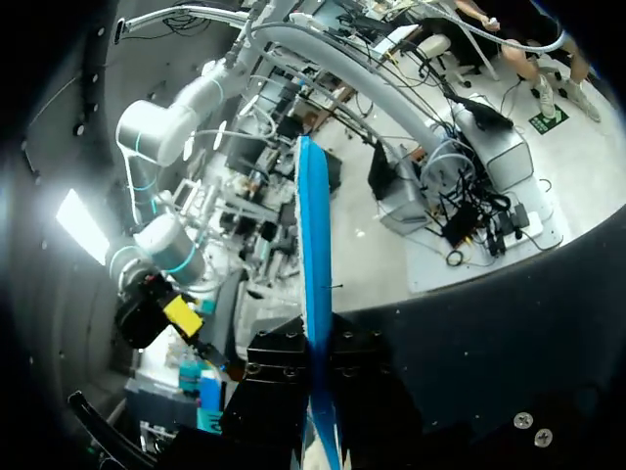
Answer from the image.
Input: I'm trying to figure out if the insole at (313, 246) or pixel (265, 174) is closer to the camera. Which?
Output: the insole at (313, 246)
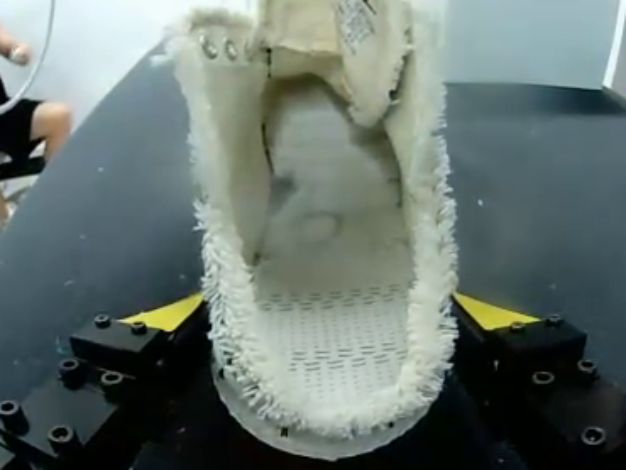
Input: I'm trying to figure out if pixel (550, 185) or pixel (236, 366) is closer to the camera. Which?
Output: pixel (236, 366)
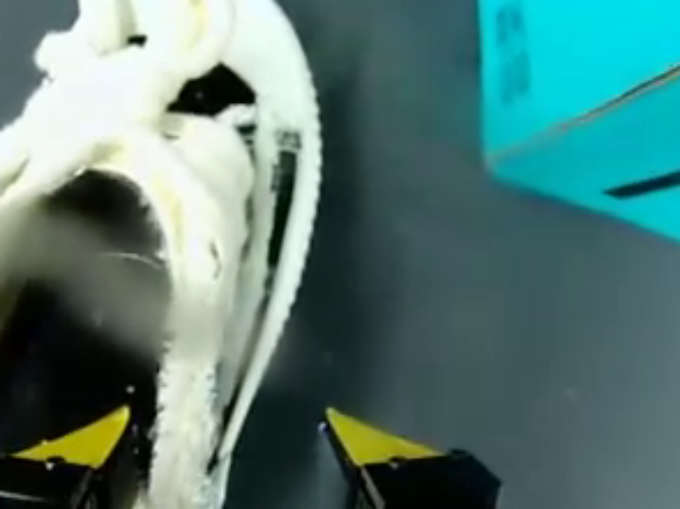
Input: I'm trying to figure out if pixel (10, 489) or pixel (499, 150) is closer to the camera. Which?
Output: pixel (10, 489)
